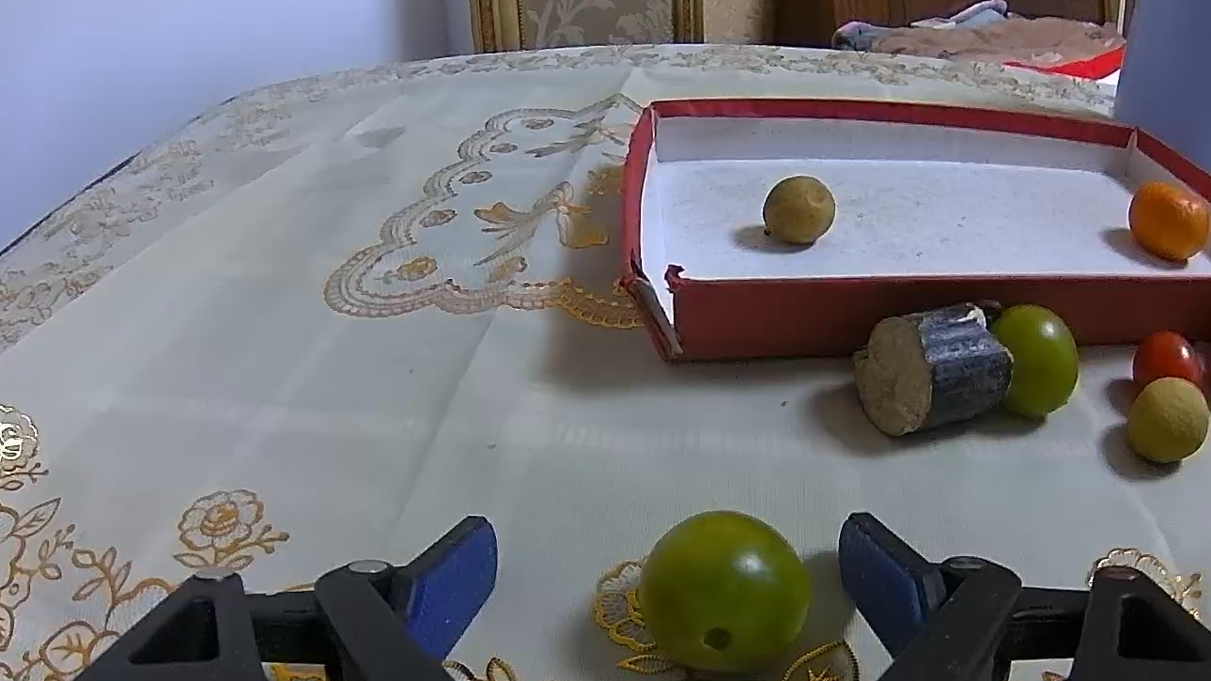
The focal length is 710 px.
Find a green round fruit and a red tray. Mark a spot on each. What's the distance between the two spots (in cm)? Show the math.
Green round fruit: at (724, 589), depth ≈ 12.9 cm
Red tray: at (954, 203), depth ≈ 33.0 cm
Offset in the image plane ≈ 18.2 cm
Depth offset = 33.0 - 12.9 = 20.1 cm
Straight-line distance = sqrt(offset in the image plane^2 + depth offset^2) = sqrt(18.2^2 + 20.1^2) = 27.1 cm
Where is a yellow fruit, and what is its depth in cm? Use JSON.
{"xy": [1169, 415], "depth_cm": 17.4}
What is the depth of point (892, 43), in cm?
111.0
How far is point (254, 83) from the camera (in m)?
0.770
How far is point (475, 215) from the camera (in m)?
0.330
